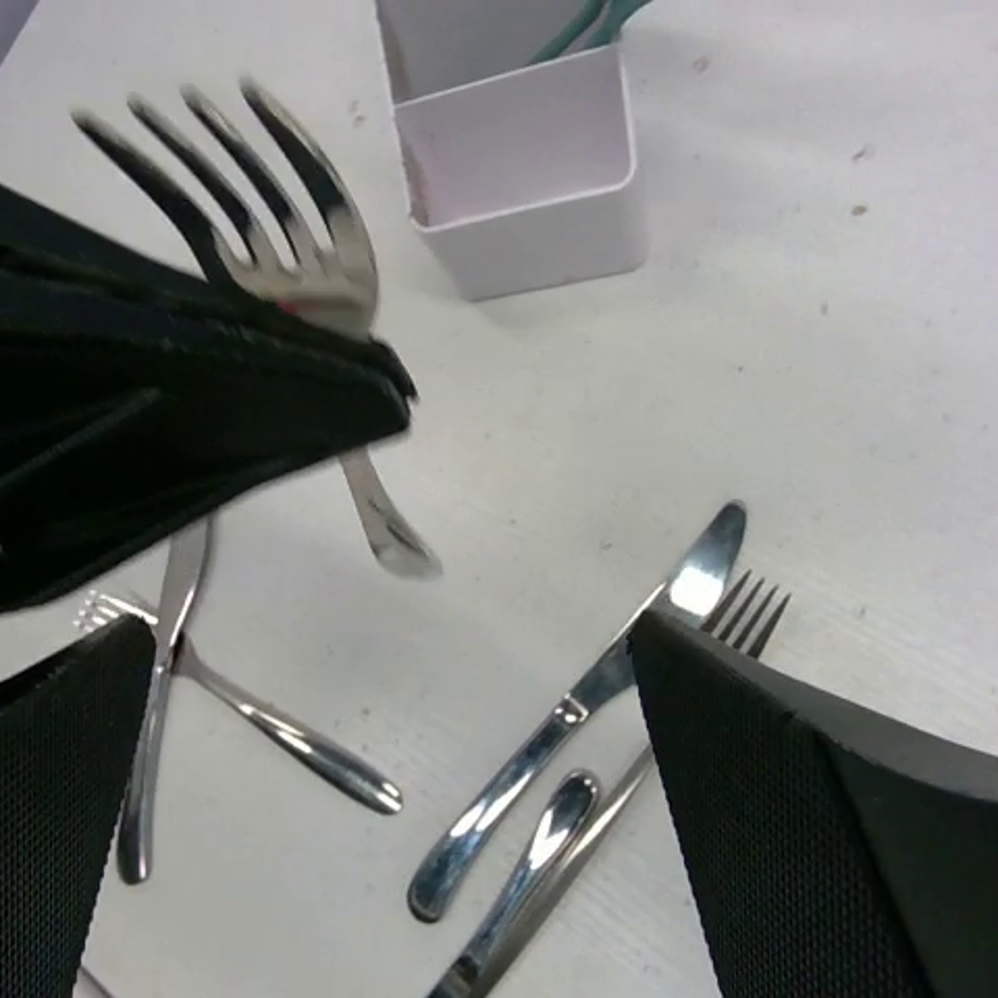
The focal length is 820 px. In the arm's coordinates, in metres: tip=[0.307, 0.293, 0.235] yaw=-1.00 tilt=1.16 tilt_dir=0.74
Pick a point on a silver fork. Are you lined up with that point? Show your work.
Silver fork: at (531, 899)
Spot straight below the gripper: (587, 675)
Offset right in the picture ≈ -0.028 m
Offset up in the picture ≈ -0.092 m
Picture right, in the arm's axes = (cos(yaw), sin(yaw)) = (cos(-1.00), sin(-1.00)) = (0.540, -0.841)
Picture up, in the arm's axes = (-sin(yaw), cos(yaw)) = (0.841, 0.540)
Move = offset right × picture right + offset up × picture up = -0.028 × (0.540, -0.841) + (-0.092) × (0.841, 0.540) = (-0.092, -0.026) m
New position = tip + move = (0.307, 0.293) + (-0.092, -0.026) = (0.215, 0.267) m
Distance to move = √((-0.092)² + (-0.026)²) = 0.096 m
Lined up (within 0.02 m)? 0.096 ≥ 0.02, so no
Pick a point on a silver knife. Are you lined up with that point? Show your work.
Silver knife: at (691, 591)
Spot straight below the gripper: (587, 675)
Offset right in the picture ≈ 0.045 m
Offset up in the picture ≈ 0.033 m
Picture right, in the arm's axes = (cos(yaw), sin(yaw)) = (cos(-1.00), sin(-1.00)) = (0.540, -0.841)
Picture up, in the arm's axes = (-sin(yaw), cos(yaw)) = (0.841, 0.540)
Move = offset right × picture right + offset up × picture up = 0.045 × (0.540, -0.841) + 0.033 × (0.841, 0.540) = (0.052, -0.020) m
New position = tip + move = (0.307, 0.293) + (0.052, -0.020) = (0.359, 0.273) m
Distance to move = √(0.052² + (-0.020)²) = 0.056 m
Lined up (within 0.02 m)? 0.056 ≥ 0.02, so no
